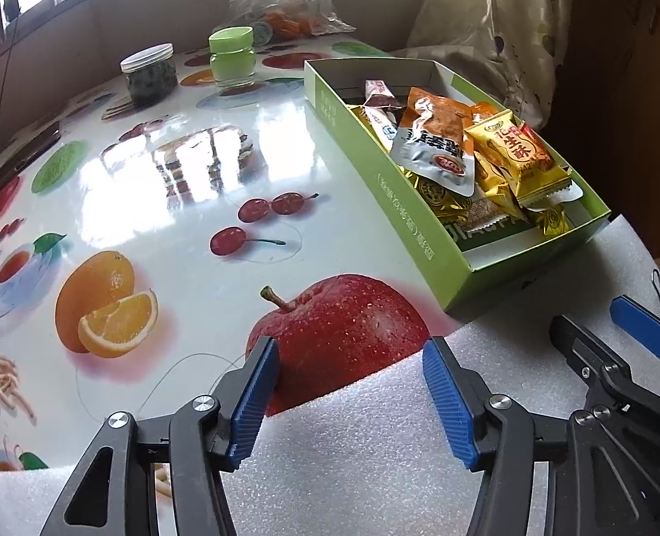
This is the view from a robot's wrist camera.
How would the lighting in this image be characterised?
Bright light from the window side produces strong glare on the glossy tabletop.
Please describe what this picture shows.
Black gripper jaws with blue pads extend over a table with a fruit-patterned surface, on which there are an open green box of wrapped snacks, two jars and a clear bag.
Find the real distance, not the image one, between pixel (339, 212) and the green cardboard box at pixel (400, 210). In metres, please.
Around 0.04 m.
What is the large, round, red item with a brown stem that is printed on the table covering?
An apple
